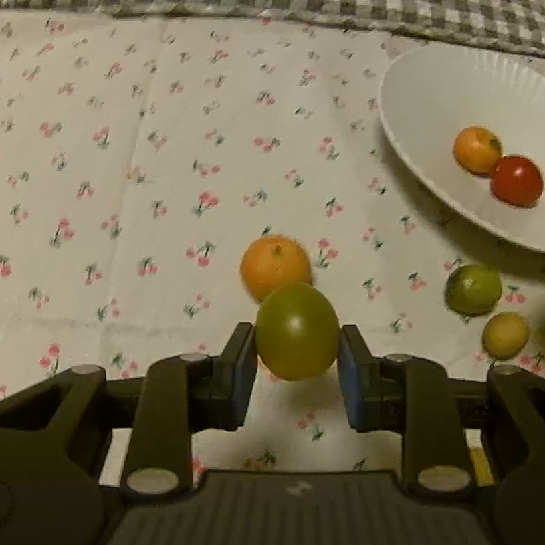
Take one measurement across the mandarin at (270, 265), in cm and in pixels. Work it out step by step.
Real size ≈ 3.6 cm
Edges: (240, 277), (307, 252)
Apparent size = sqrt((307 - 240)^2 + (277 - 252)^2) = 72 px
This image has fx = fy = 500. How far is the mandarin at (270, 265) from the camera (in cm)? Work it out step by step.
Depth = focal length * real size / apparent size = 500 * 3.6 / 72 = 25.0 cm
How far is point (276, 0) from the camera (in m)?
0.42
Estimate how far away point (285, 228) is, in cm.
29.2
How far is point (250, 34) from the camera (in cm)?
41.2
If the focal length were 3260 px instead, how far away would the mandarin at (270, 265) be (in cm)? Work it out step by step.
Depth = focal length * real size / apparent size = 3260 * 3.6 / 72 = 163.0 cm
